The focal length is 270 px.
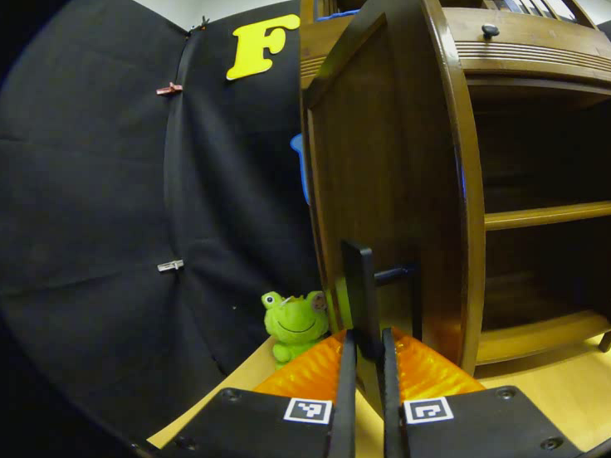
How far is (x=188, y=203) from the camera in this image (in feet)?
2.571

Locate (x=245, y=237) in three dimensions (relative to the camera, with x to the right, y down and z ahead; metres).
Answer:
(-0.170, 0.029, 0.731)

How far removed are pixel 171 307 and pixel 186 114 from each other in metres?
0.749

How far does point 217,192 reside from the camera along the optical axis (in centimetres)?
73.4

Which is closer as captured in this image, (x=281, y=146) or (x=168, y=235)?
(x=281, y=146)

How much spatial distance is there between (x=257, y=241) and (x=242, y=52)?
0.640 meters

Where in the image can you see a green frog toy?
(292, 324)

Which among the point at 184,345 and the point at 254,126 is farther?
the point at 184,345

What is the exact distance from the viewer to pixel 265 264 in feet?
2.387

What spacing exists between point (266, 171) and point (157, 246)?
52.1cm

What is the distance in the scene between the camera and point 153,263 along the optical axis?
2.681 ft

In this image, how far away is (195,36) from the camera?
670mm

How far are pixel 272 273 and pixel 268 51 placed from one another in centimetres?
71.2

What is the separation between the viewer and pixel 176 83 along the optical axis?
72.7 centimetres

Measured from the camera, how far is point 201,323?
900 millimetres

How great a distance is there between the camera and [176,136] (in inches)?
29.53

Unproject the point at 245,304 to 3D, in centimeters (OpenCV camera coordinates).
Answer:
(-19.8, 26.9, 79.4)
